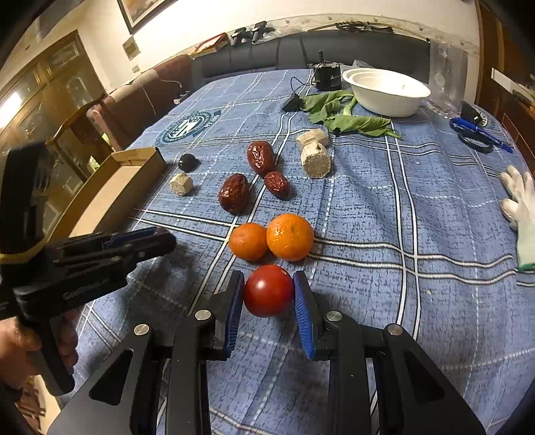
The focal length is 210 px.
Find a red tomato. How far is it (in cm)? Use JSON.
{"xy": [268, 291], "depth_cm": 10.3}
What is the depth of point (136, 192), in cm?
24.6
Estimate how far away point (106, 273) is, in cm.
9.2
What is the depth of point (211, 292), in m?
0.154
